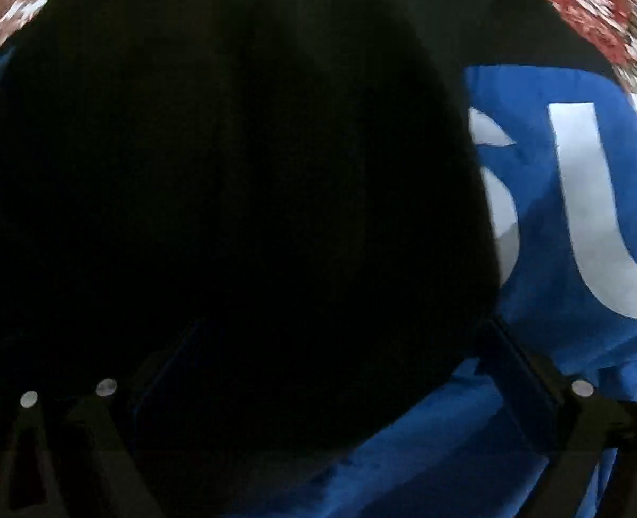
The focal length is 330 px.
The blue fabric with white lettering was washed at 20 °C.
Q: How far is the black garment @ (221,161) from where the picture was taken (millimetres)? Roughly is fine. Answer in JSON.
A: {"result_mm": 107}
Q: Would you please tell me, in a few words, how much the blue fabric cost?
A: Can't tell from the photo.
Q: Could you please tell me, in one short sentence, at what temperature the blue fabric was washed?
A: The blue fabric was washed at 20 °C.
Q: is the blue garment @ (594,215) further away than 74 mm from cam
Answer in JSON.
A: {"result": true}
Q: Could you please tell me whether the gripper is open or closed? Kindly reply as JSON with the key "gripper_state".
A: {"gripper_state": "open"}
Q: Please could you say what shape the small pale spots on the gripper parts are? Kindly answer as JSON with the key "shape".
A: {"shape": "round"}
